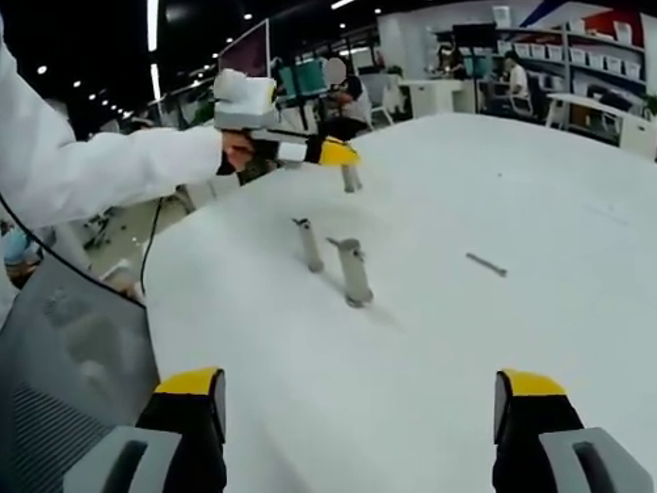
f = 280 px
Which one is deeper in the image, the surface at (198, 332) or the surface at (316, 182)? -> the surface at (316, 182)
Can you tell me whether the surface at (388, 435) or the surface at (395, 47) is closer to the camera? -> the surface at (388, 435)
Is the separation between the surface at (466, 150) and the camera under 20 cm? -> no
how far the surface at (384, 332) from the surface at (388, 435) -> 9.3 cm
